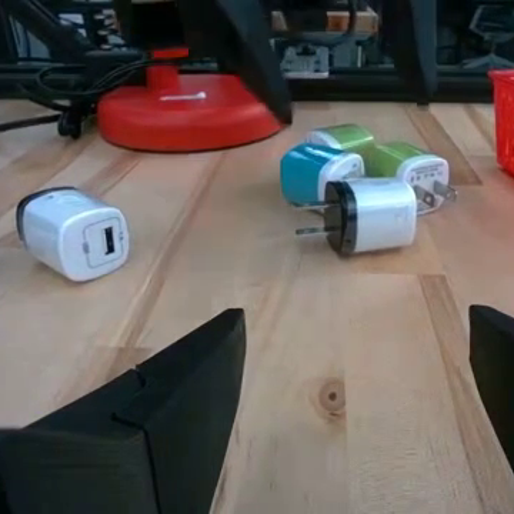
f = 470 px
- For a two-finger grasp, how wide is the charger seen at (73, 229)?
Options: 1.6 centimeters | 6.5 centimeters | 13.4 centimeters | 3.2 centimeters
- 3.2 centimeters
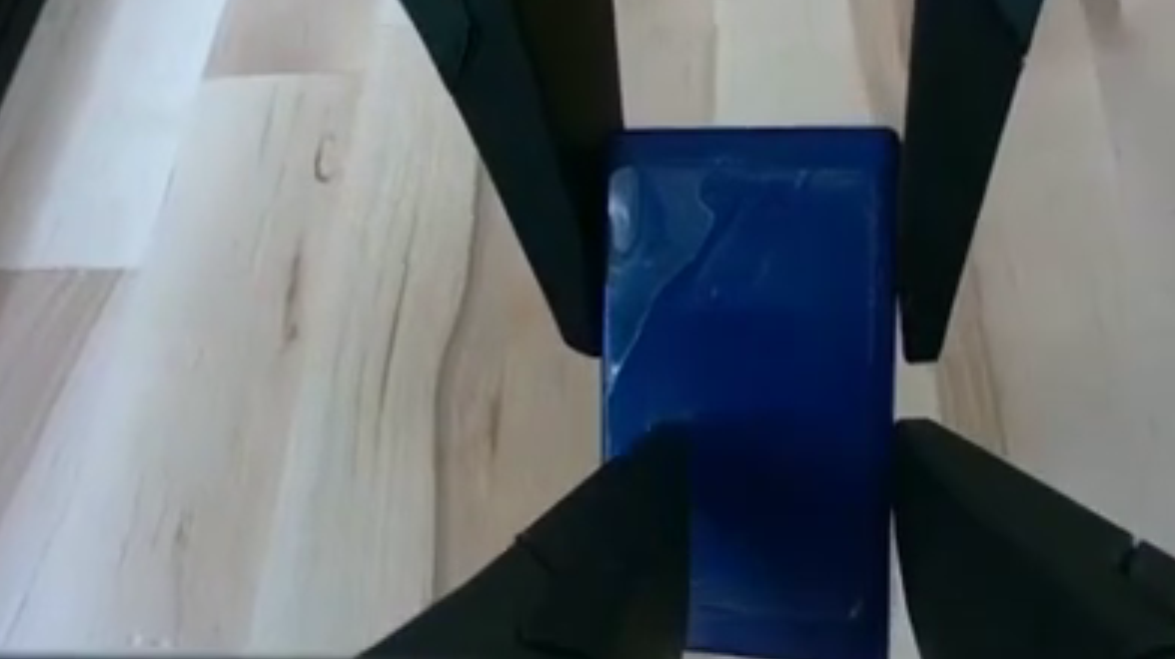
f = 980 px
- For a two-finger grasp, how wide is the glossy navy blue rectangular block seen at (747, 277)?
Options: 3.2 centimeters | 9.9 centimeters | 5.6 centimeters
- 3.2 centimeters
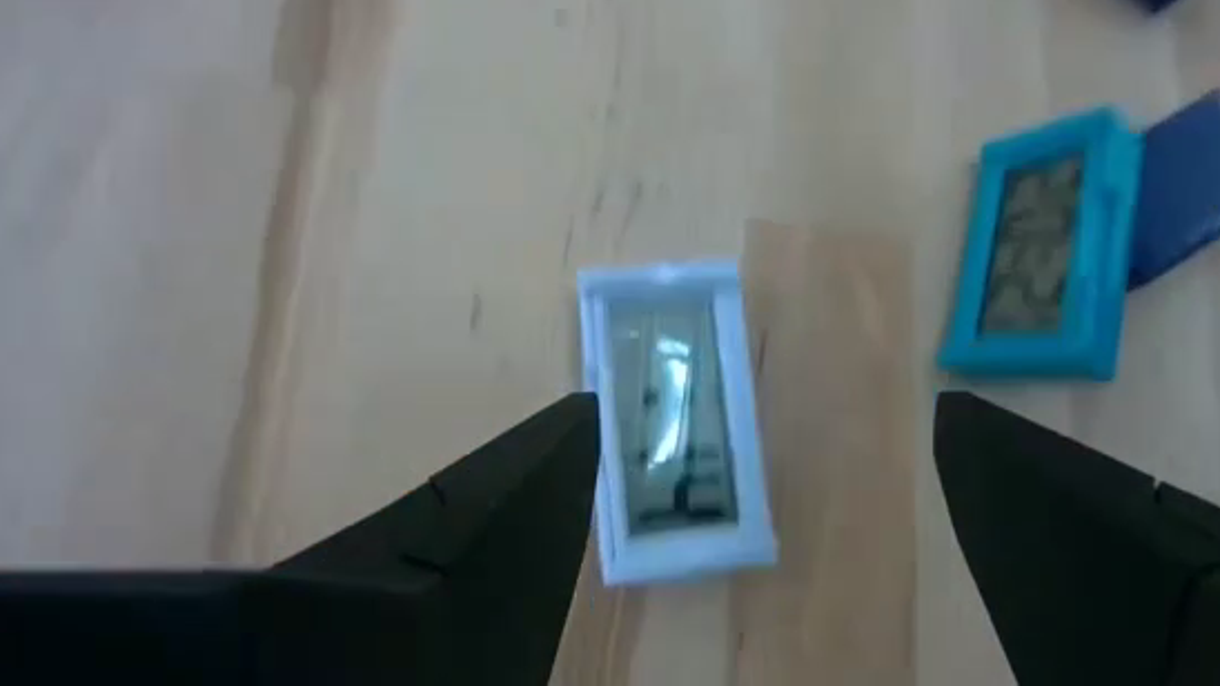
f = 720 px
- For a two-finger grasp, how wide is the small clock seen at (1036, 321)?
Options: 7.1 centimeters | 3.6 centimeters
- 3.6 centimeters
